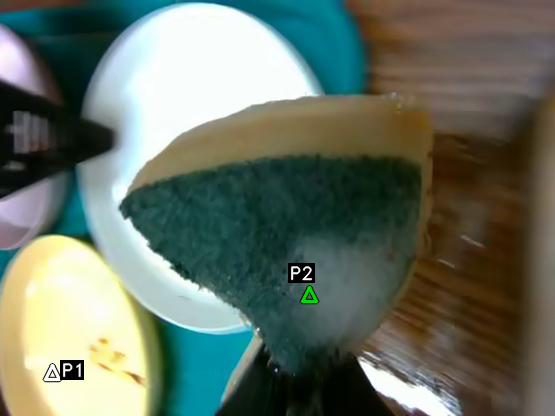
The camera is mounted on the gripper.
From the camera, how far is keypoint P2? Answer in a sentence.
The depth of keypoint P2 is 0.064 m.

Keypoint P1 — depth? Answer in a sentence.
From the lens, keypoint P1 is about 0.339 m away.

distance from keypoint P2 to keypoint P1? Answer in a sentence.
A straight line from keypoint P2 to keypoint P1 would be 0.364 m long.

